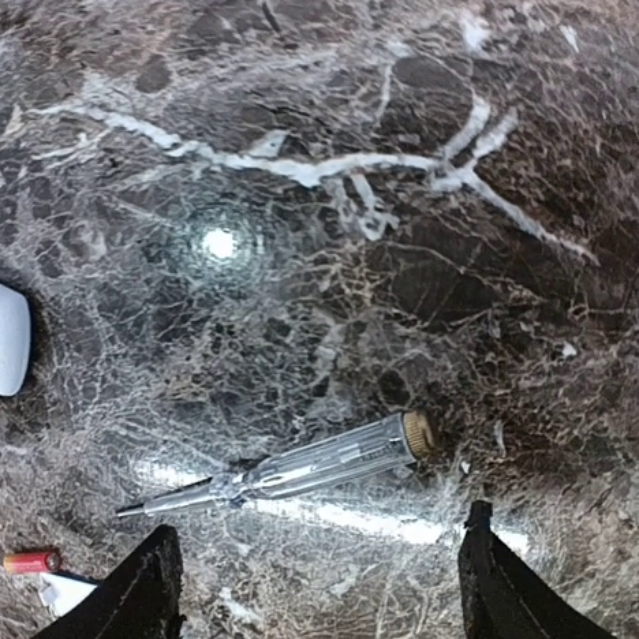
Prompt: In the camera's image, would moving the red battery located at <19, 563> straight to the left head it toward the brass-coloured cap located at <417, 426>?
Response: No

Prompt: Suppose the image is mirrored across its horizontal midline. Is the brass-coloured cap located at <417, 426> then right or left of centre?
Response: Right

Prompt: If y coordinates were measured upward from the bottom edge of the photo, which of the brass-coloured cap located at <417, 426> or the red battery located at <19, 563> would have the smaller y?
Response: The red battery

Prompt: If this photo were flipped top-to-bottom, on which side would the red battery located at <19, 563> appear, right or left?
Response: Left

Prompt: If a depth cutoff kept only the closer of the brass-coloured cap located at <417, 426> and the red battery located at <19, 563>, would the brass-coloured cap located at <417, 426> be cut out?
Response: No

